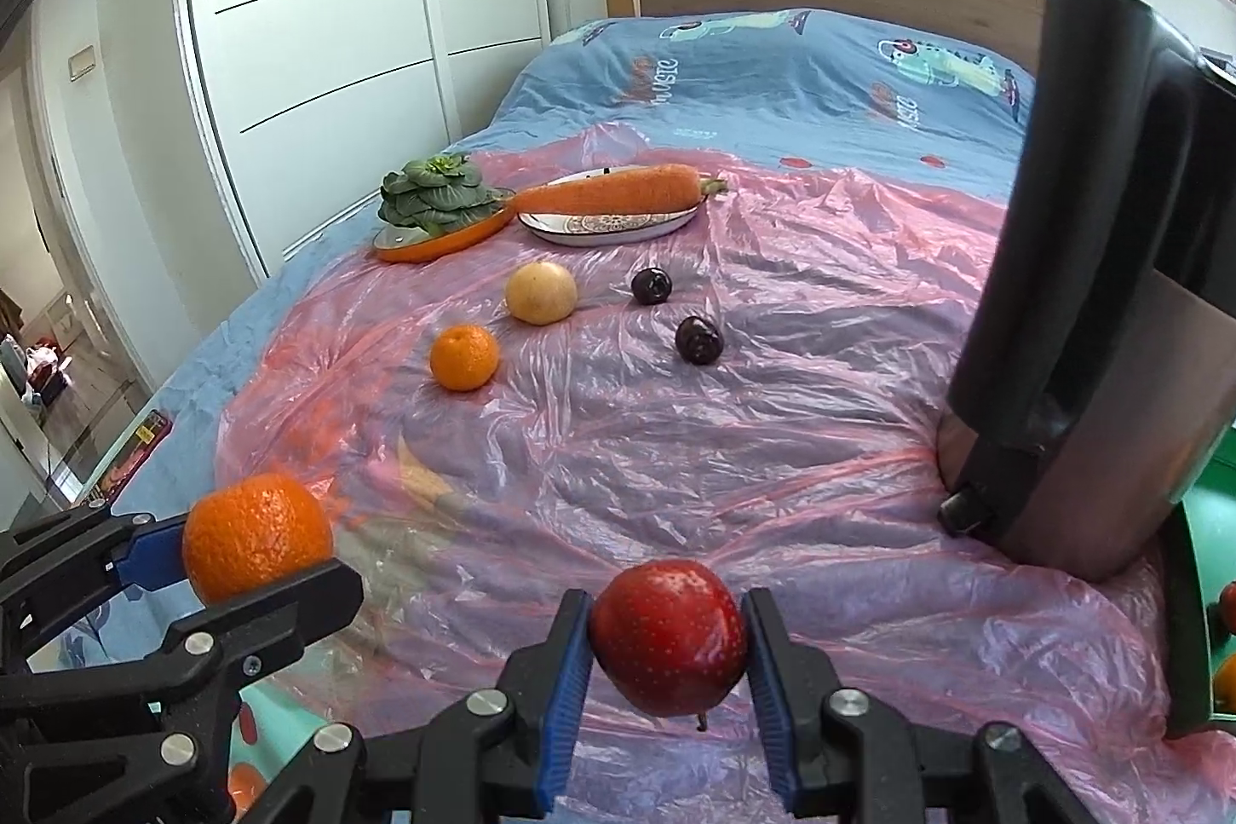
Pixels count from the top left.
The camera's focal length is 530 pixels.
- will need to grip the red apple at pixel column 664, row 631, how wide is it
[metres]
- 0.033 metres, roughly.
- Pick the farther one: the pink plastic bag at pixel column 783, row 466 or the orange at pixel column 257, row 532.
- The pink plastic bag is deeper.
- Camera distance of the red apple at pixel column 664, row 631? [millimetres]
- 97 millimetres, roughly.
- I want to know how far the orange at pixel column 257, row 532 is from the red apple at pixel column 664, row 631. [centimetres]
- Roughly 9.7 centimetres.
